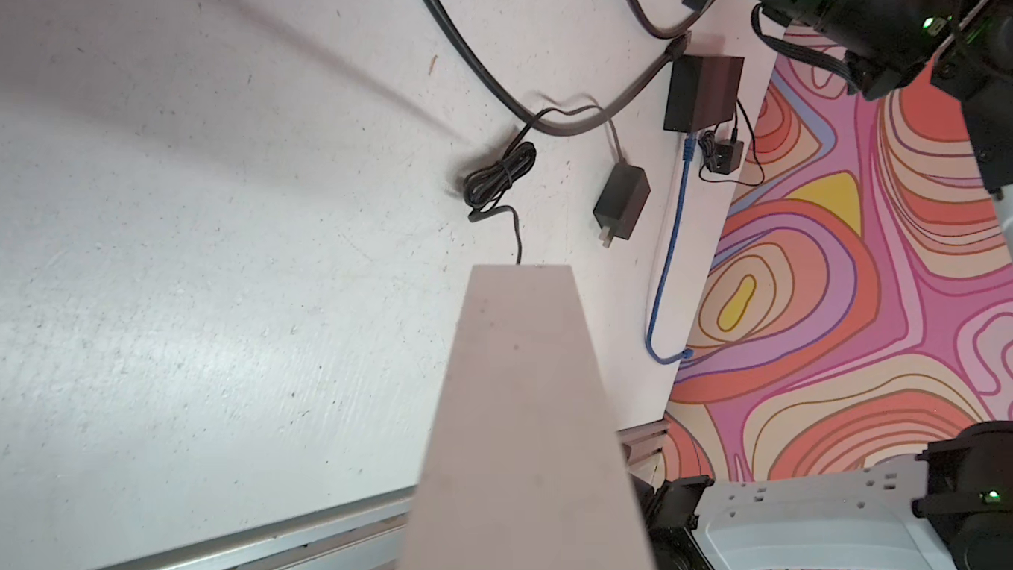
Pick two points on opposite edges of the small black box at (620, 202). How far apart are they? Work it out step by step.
Actual size ≈ 5.6 cm
Opposite edges: (608, 229), (637, 167)
Size in the image = √((637 − 608)² + (229 − 167)²) = 68 px
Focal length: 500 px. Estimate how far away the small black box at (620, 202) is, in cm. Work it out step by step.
Distance from the camera = focal length × actual size / size in the image = 500 × 5.6 / 68 = 41.2 cm
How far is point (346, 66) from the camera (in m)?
0.206
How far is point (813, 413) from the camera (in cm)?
73.2
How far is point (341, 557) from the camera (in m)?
0.277
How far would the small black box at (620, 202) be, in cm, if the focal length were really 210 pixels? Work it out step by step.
Distance from the camera = focal length × actual size / size in the image = 210 × 5.6 / 68 = 17.3 cm
